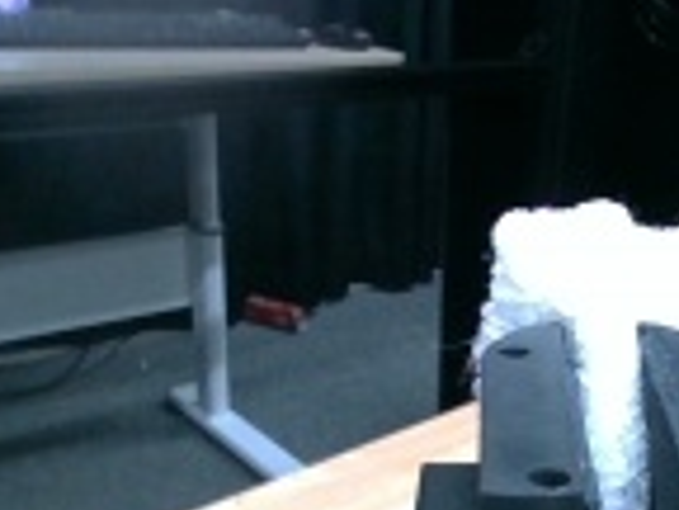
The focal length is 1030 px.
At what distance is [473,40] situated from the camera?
1506mm

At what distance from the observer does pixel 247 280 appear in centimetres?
246.9

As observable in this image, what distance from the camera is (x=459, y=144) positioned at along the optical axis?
5.049ft

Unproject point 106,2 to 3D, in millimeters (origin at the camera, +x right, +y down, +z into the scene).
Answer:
(-379, -418, 1850)

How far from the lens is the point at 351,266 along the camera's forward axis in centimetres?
262.9

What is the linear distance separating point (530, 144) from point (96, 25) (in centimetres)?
63.4

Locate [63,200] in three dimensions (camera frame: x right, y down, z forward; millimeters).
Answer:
(-530, -100, 2147)

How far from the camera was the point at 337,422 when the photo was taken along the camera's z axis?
202.5 centimetres

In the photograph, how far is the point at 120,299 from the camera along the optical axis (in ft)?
6.187

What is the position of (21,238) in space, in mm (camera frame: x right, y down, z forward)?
(-604, -25, 2120)

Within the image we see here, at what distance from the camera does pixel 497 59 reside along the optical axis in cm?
151.1

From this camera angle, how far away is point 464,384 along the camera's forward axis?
63.27 inches

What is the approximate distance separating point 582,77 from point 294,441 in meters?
0.882

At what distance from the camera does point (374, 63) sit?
1.443 meters
